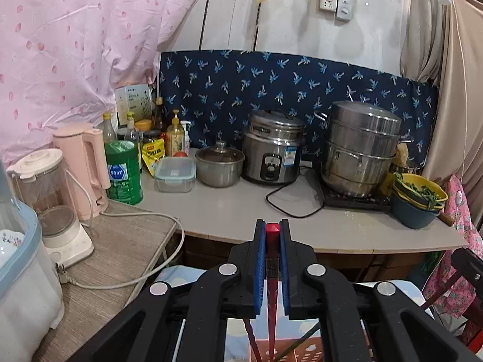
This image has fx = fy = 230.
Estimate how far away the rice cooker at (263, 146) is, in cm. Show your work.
Physical span ~ 22.4 cm
Edge pixels: (242, 144), (300, 152)
Span in the image = sqrt((300 - 242)**2 + (152 - 144)**2) = 59 px
Depth = focal length * physical span / span in the image = 230 * 22.4 / 59 = 87.3 cm
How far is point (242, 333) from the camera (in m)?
0.349
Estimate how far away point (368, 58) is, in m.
1.032
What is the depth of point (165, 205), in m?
0.654
